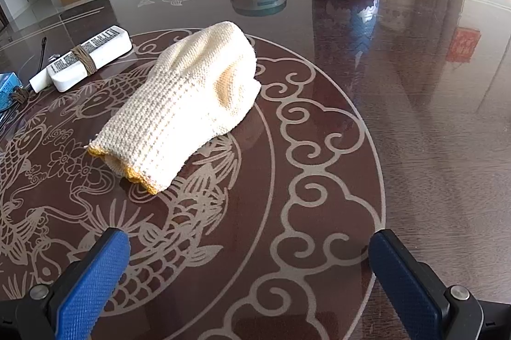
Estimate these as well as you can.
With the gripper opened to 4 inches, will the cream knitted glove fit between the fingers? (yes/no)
yes

